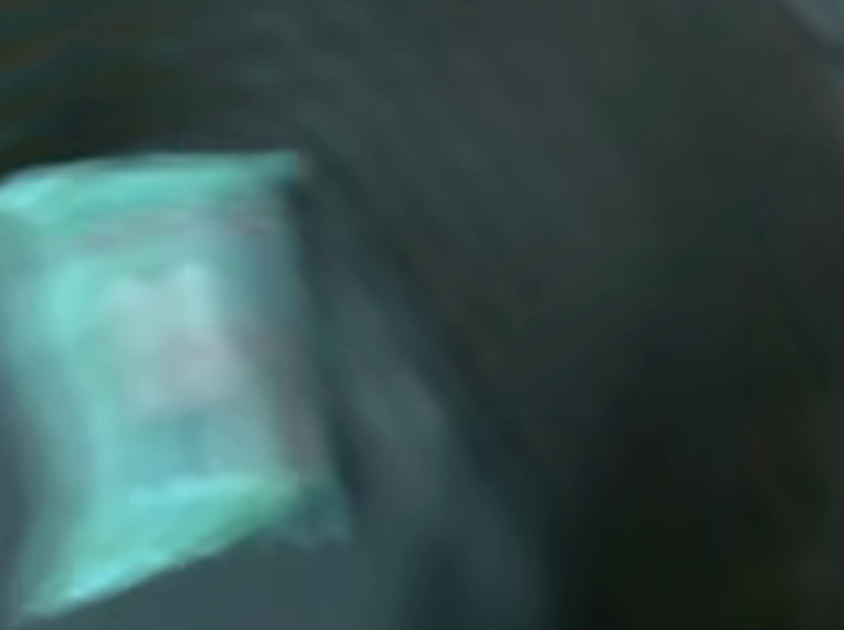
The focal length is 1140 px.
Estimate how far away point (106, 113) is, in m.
0.313
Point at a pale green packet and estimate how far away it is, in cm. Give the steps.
Position in the image: (120, 257)
Edge pixels: (104, 163), (200, 557)
Apparent size = √((200 - 104)² + (557 - 163)²) = 406 px
Actual size ≈ 12.0 cm
Depth = focal length × actual size / apparent size = 1140 × 12.0 / 406 = 33.7 cm
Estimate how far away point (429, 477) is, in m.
0.366
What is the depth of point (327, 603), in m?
0.347
